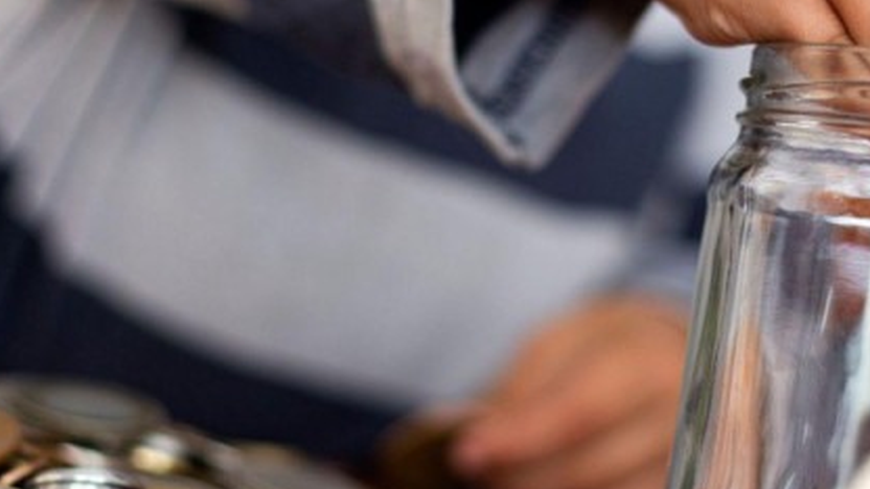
the silver coin @ (86, 410) maximum length: 2.9 centimeters.
depth reading for the silver coin @ (86, 410): 48.8 centimeters.
